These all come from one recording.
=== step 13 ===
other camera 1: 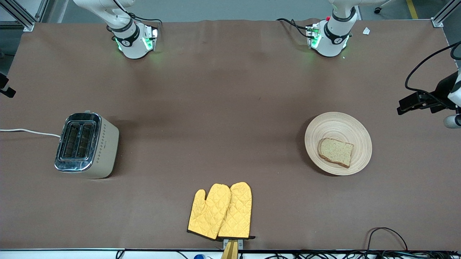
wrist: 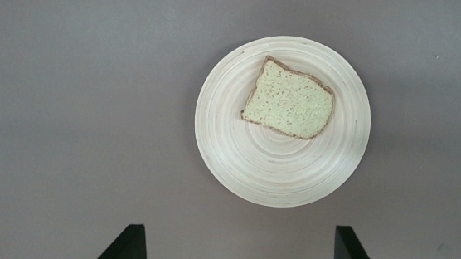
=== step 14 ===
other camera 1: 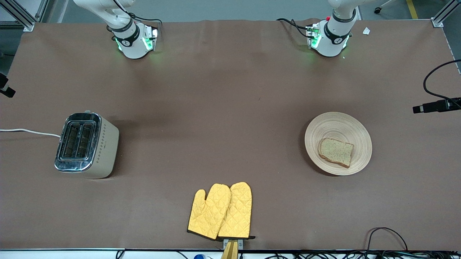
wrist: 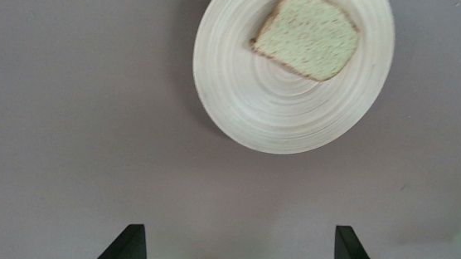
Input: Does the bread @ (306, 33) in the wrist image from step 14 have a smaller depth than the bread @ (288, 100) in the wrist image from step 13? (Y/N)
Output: Y
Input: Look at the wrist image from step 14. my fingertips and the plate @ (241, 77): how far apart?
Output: Roughly 344 mm
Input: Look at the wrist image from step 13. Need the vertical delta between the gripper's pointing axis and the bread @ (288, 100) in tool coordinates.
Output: Up by 67 mm
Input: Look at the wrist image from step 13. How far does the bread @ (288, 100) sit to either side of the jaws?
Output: Right by 58 mm
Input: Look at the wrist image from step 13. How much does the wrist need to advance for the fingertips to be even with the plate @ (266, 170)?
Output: Roughly 425 mm
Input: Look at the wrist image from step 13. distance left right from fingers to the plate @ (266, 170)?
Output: Right by 21 mm
